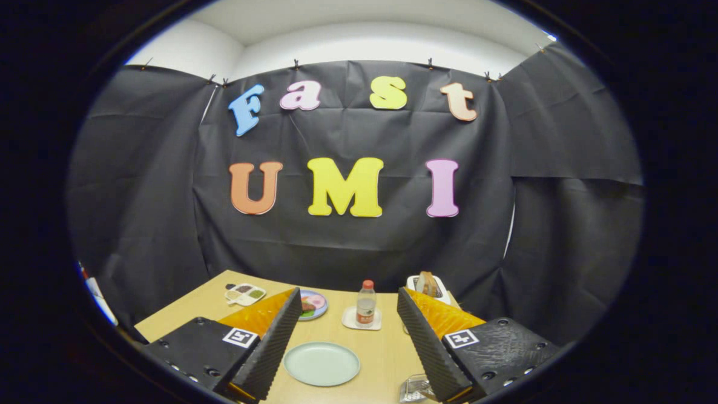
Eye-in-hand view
camera depth of the point at (427, 171) ... 880 millimetres
spatial distance the point at (429, 279) to the point at (427, 171) ... 567 millimetres
camera depth of the point at (499, 151) ... 797 millimetres
depth to the point at (355, 191) ... 909 millimetres
